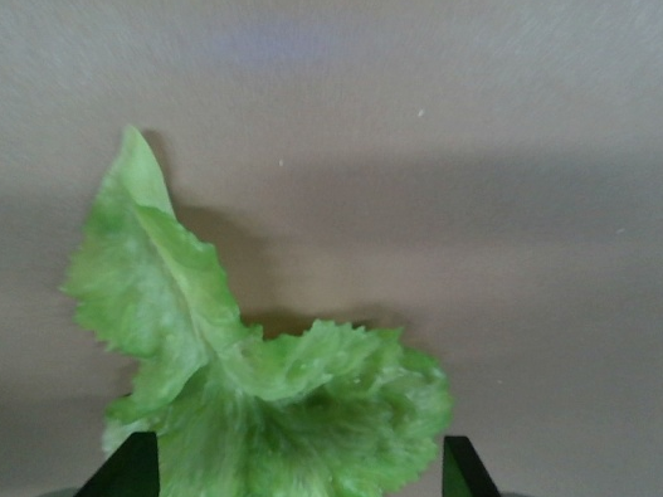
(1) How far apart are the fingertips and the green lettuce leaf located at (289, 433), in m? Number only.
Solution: 0.02
